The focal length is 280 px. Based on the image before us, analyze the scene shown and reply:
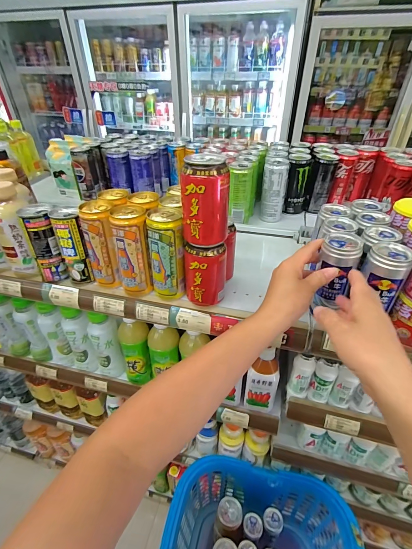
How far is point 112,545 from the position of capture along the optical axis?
237 mm

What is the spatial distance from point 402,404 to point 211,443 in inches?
25.69

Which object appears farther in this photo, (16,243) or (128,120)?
(128,120)

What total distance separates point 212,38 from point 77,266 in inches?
62.31

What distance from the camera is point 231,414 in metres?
0.601

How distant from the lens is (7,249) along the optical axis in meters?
0.495

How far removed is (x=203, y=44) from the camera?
1.483 metres

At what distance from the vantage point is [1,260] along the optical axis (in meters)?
0.521

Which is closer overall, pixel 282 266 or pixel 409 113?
pixel 282 266

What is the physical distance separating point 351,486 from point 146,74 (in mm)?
2095

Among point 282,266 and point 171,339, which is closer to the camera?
point 282,266

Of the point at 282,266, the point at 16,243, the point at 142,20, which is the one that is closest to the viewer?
the point at 282,266

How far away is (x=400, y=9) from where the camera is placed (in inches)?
46.33

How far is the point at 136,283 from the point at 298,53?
150.5cm

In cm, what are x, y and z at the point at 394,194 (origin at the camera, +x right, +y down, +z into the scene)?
(44.6, -19.0, 66.3)

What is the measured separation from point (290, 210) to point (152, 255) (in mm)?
456

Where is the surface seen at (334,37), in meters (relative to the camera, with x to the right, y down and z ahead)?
(0.584, -1.081, 1.278)

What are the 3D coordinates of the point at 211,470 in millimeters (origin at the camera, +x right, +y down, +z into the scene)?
(15, 513, 734)

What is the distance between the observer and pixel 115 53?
1.622 metres

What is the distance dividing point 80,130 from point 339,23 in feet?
5.294

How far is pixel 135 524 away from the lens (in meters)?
1.059

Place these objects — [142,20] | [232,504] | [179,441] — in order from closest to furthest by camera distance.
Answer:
1. [179,441]
2. [232,504]
3. [142,20]

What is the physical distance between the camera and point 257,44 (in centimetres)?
145.2
